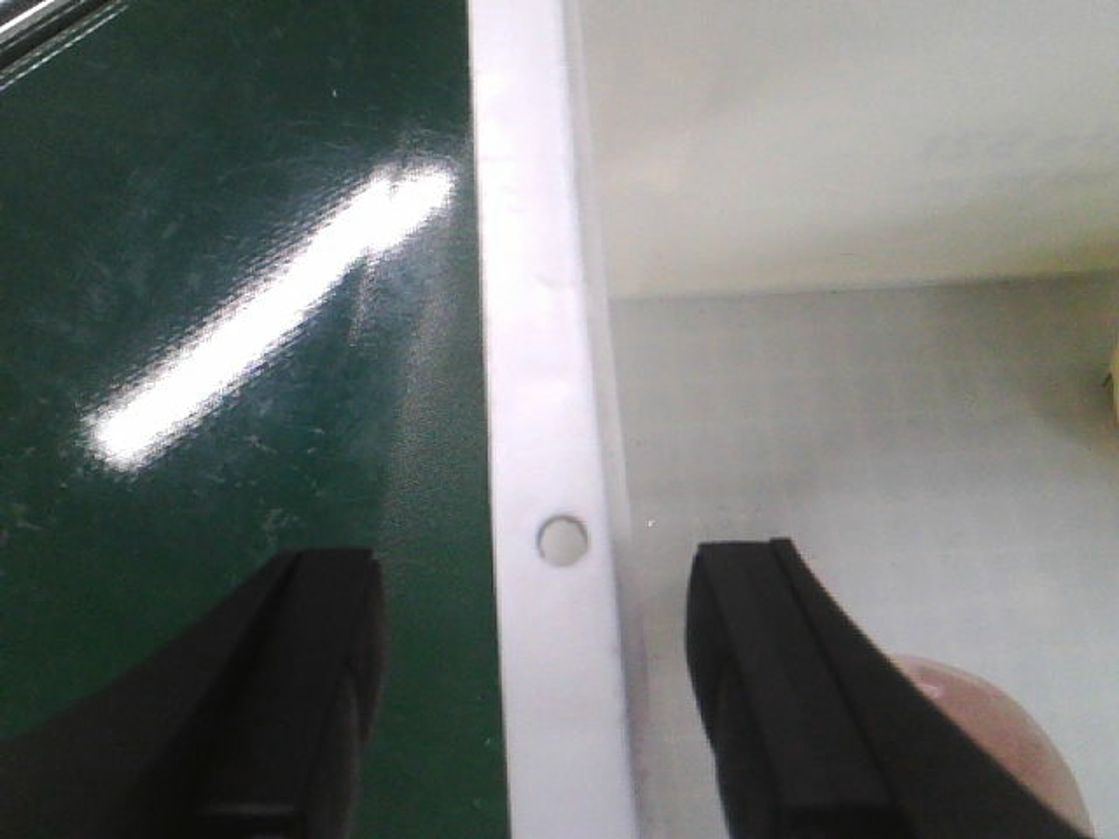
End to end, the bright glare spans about 18 centimeters.
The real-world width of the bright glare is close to 3 centimeters.
